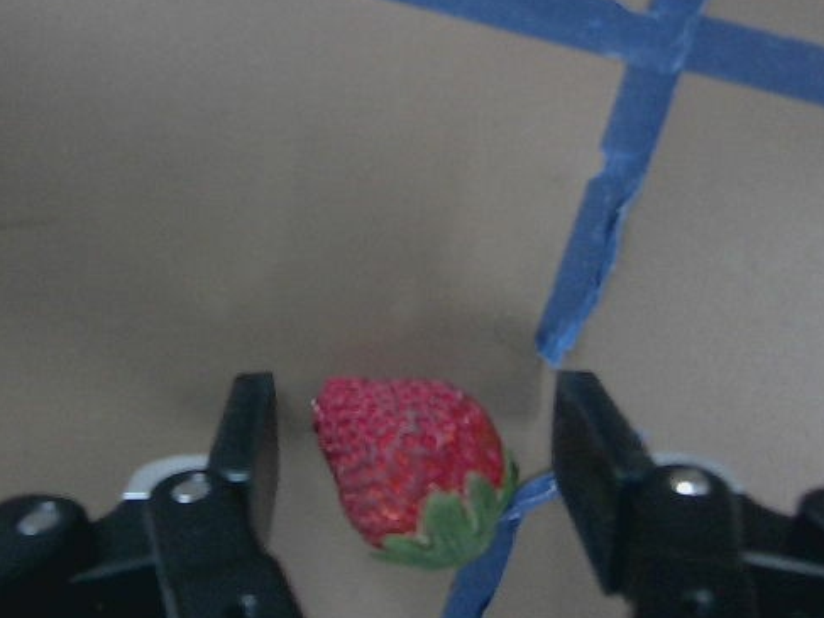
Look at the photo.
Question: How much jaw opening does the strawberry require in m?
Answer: 0.032m

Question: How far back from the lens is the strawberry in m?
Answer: 0.128m

